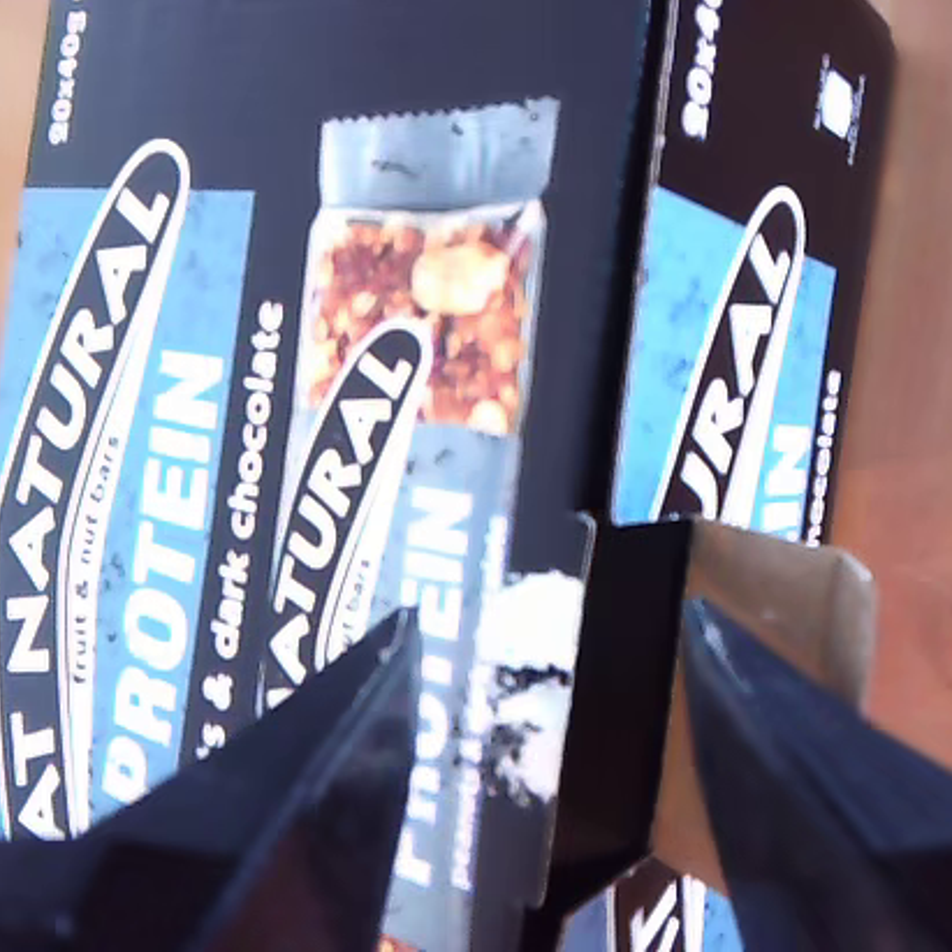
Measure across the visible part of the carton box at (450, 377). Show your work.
Real size ≈ 15.7 cm
Edges: (8, 314), (836, 433)
Apparent size = √((836 − 8)² + (433 − 314)²) = 837 px
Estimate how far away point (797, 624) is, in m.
0.133
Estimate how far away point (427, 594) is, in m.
0.140
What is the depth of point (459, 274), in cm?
14.0
